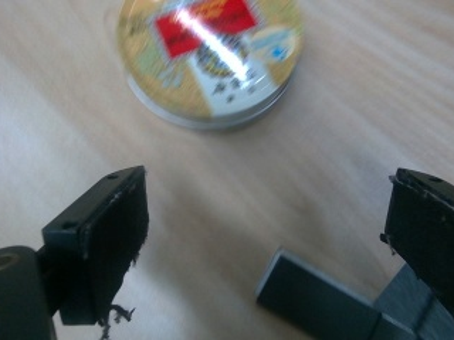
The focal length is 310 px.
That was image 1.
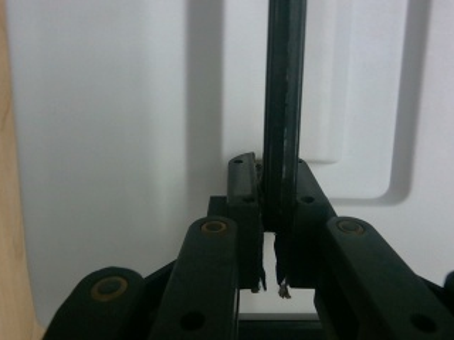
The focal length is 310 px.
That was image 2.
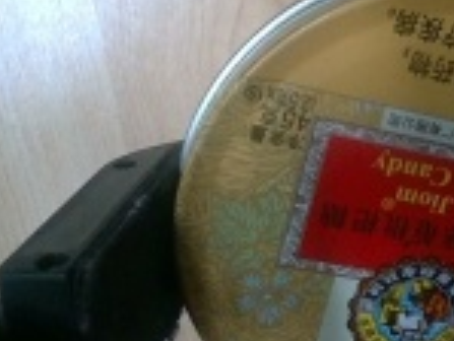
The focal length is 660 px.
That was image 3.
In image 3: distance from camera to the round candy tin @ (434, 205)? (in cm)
7.5 cm.
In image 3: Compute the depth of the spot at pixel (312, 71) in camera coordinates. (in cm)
7.2 cm.
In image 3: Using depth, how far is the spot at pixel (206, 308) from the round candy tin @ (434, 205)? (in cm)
3.1 cm.
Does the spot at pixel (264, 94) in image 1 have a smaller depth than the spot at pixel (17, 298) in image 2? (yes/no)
Yes.
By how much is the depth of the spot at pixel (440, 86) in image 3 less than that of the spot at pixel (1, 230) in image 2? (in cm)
21.6 cm.
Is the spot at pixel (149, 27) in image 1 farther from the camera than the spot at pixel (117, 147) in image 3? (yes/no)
No.
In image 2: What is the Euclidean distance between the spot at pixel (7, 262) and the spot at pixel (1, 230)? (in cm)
3.2 cm.
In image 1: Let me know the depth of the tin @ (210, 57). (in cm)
11.2 cm.
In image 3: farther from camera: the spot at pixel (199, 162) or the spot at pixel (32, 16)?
The spot at pixel (32, 16).
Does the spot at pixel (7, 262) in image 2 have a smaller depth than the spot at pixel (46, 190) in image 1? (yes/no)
No.
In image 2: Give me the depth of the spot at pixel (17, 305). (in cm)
29.9 cm.
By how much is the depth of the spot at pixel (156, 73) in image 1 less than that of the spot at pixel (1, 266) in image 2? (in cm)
18.1 cm.
